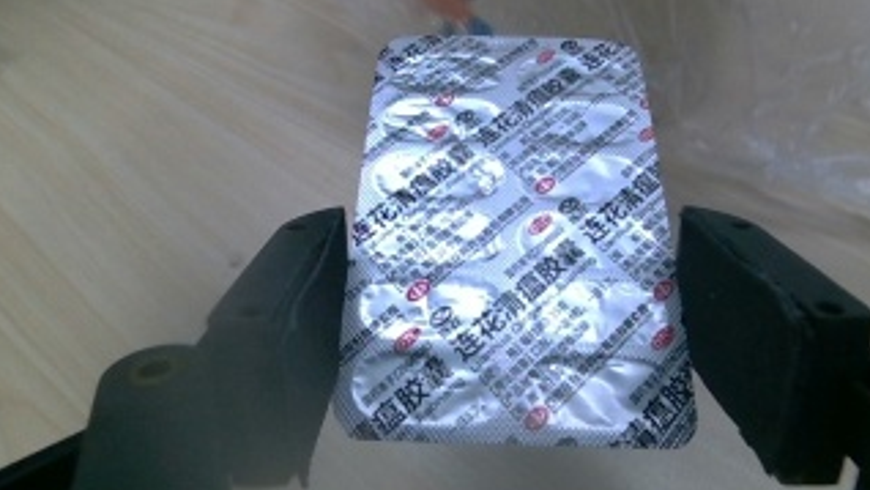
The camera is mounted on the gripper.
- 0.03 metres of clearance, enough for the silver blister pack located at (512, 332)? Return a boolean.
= False
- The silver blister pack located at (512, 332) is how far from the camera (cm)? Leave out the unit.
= 8.5
